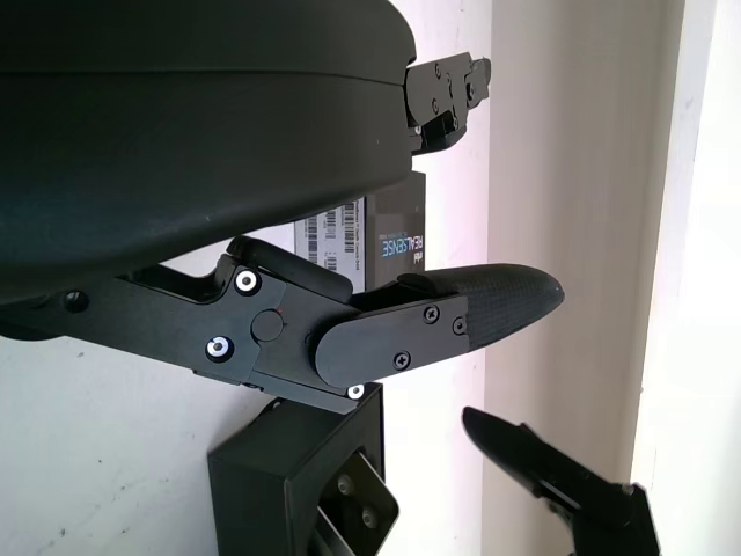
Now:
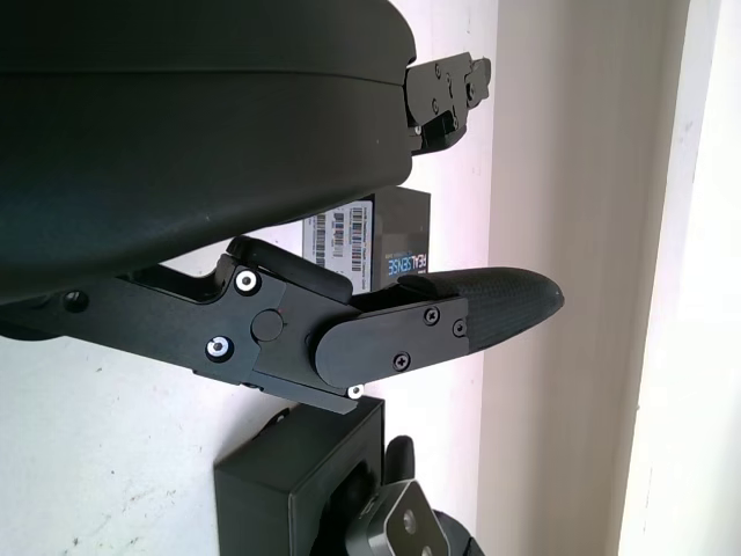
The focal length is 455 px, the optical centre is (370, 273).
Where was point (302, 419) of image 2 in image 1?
[298, 406]
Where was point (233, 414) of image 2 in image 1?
[226, 400]
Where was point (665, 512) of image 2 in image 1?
[670, 495]
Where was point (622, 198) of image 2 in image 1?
[622, 180]
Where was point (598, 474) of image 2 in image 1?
[602, 459]
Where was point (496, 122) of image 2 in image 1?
[493, 109]
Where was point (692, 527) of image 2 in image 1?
[698, 510]
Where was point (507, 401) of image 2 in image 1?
[509, 388]
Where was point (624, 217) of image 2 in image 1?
[624, 198]
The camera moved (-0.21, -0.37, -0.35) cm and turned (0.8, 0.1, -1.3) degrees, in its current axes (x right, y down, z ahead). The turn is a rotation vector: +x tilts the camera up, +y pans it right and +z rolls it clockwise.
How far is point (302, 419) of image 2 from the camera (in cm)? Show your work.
Match in image 1: (298, 406)
Lens distortion: small
Corrected for the turn = (298, 406) rotated by (-0.8, -0.1, 1.3) degrees = (294, 411)
Disparity in x = 294 - 302 = -8 px, too small to triangulate
Depth by eye ≈ 14.3 cm
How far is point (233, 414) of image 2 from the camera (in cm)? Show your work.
Match in image 1: (226, 400)
Lens distortion: small
Corrected for the turn = (226, 400) rotated by (-0.8, -0.1, 1.3) degrees = (222, 404)
Disparity in x = 222 - 233 = -11 px
Pixels from centre = 222 - 370 = -148 px
Depth = (focal length * move right - pixels from centre * move ahead) / disparity = (455 * (-0.21) - (-148) * (-0.35)) / (-11) = (-95.55 - 51.8) / (-11) = -147.35 / (-11) = 13.4 cm
